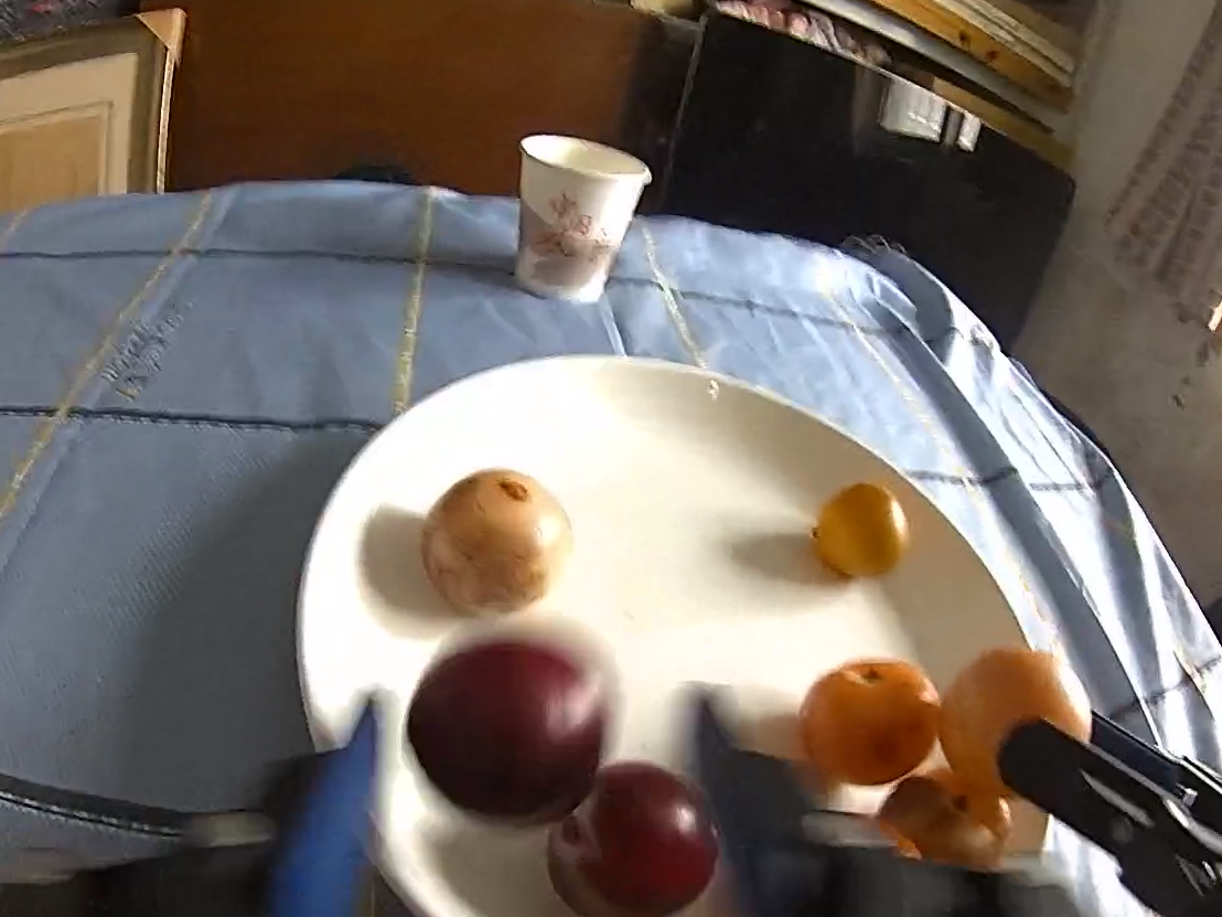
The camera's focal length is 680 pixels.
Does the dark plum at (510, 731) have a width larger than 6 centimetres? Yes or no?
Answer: no
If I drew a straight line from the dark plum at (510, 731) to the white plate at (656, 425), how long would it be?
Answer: 201 millimetres
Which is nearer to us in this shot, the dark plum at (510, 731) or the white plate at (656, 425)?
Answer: the dark plum
